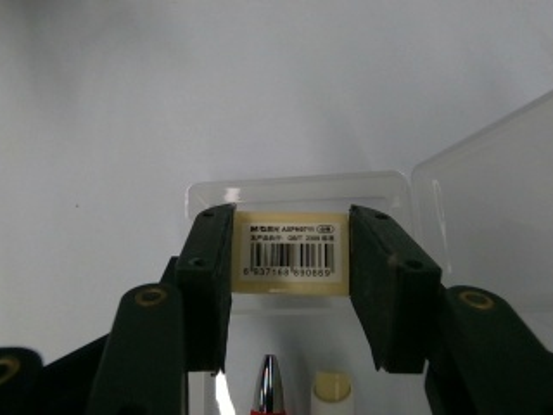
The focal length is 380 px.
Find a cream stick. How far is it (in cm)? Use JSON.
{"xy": [332, 389], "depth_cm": 11.2}
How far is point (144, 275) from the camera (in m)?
0.14
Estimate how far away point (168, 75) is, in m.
0.17
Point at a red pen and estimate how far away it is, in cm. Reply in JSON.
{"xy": [270, 384], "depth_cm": 11.9}
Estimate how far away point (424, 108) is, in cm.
14.6
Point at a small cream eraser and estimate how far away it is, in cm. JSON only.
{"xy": [291, 253], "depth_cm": 8.5}
